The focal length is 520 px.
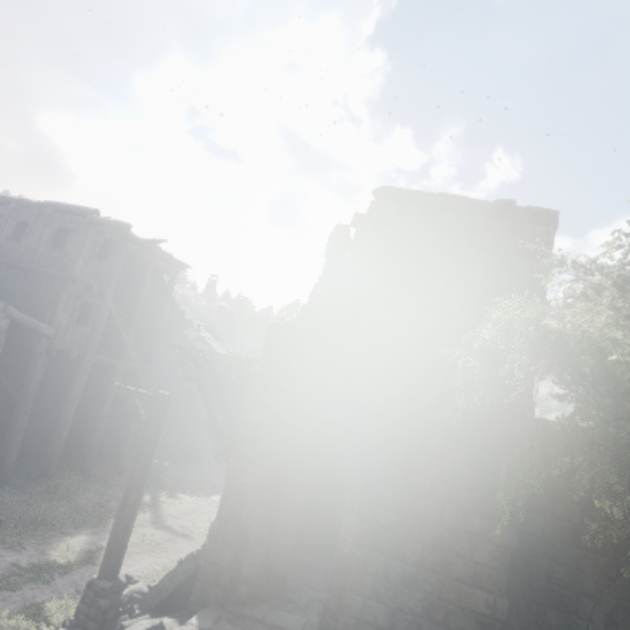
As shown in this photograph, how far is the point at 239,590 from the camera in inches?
459

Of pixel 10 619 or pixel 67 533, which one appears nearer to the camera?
pixel 10 619

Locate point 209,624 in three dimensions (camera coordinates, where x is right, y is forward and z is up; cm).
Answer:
(-201, 1078, -576)

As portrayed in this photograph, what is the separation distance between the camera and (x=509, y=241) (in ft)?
38.2

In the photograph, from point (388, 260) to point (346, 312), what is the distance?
157cm

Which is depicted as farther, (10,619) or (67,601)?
(67,601)

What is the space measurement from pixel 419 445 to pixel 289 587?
5.21m

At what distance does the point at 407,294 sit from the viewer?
11911 mm

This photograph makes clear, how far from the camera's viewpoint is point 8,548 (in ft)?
45.6

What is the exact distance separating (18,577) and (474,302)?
12.0 metres

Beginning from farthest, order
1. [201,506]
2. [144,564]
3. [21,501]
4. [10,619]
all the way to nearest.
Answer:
[201,506]
[21,501]
[144,564]
[10,619]

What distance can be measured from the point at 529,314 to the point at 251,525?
8225 millimetres

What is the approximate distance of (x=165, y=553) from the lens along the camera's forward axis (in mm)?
17273

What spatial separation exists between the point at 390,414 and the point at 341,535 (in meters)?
2.64

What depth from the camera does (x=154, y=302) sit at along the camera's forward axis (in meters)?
29.7

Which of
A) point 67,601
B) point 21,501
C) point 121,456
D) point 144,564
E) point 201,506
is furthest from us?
point 121,456

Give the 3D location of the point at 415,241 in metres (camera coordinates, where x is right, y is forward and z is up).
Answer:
(2.38, 12.06, 1.78)

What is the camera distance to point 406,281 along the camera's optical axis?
11969mm

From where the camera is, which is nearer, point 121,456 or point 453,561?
point 453,561

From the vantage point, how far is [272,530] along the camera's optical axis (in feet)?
39.4

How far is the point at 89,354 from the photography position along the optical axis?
2224 centimetres

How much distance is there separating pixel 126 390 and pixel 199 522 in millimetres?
12048

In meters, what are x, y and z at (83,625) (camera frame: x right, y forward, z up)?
(-4.33, 10.61, -5.70)
